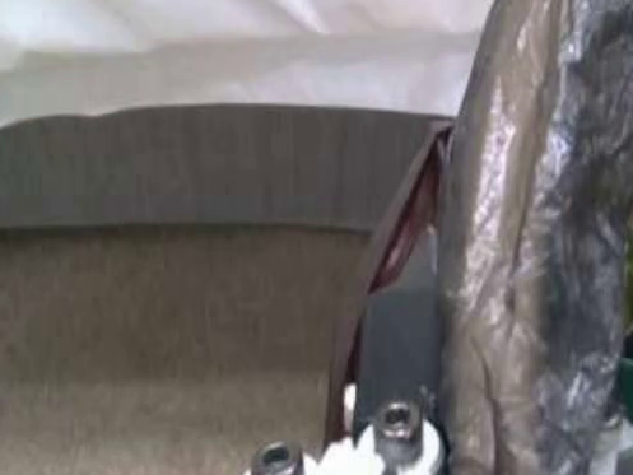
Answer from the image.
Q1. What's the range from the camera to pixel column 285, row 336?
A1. 55.5 centimeters

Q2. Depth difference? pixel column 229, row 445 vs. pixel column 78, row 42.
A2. 21.1 centimeters

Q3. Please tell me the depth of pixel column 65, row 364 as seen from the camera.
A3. 55.5 centimeters

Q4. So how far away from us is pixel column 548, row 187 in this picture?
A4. 9.6 centimeters

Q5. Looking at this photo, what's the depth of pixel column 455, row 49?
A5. 27.3 centimeters

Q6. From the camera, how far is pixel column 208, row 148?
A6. 57.0 centimeters

